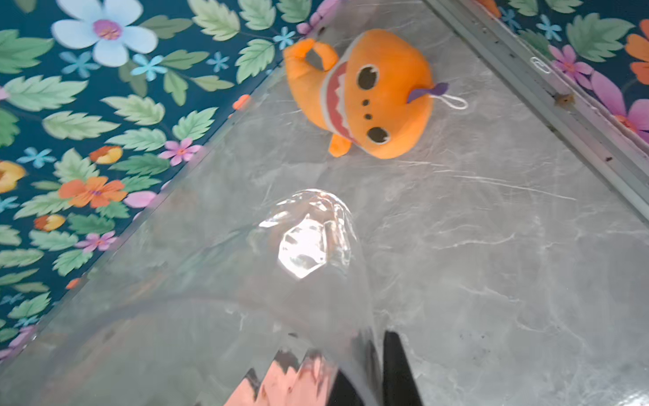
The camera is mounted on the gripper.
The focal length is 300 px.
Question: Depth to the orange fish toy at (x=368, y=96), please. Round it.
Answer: about 27 cm

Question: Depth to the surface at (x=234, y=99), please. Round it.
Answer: about 50 cm

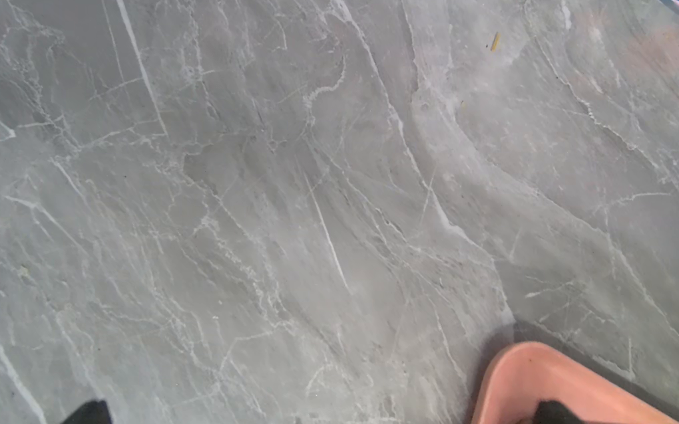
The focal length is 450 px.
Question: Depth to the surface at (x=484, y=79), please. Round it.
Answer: about 31 cm

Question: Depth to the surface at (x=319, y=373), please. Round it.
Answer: about 24 cm

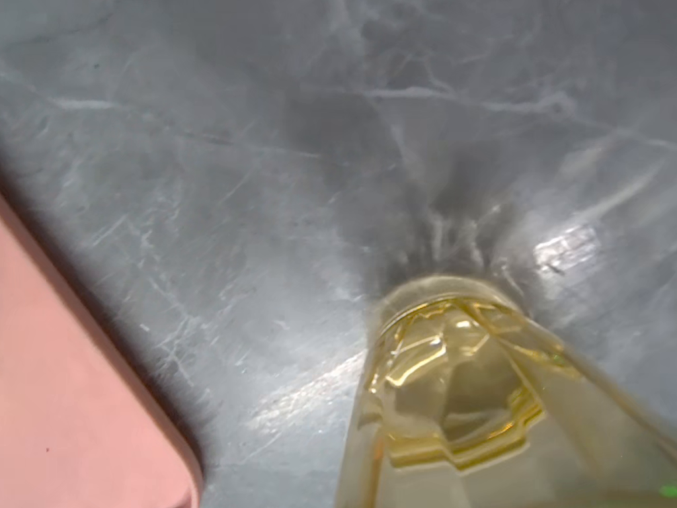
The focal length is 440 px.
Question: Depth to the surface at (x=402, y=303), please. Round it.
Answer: about 15 cm

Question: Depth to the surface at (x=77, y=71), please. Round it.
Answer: about 14 cm

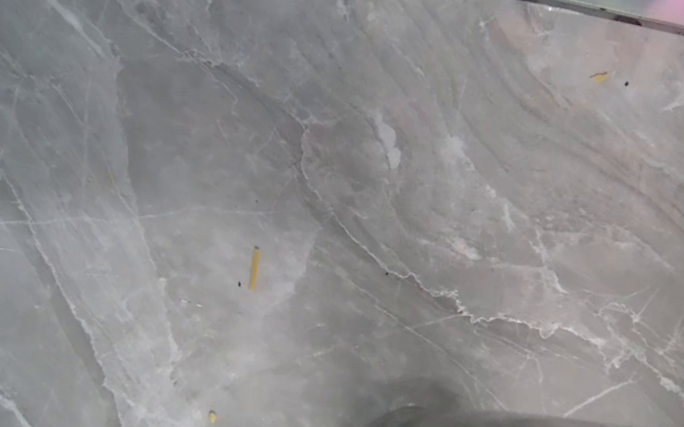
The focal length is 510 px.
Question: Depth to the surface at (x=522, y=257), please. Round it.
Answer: about 23 cm

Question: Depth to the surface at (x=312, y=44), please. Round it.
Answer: about 24 cm

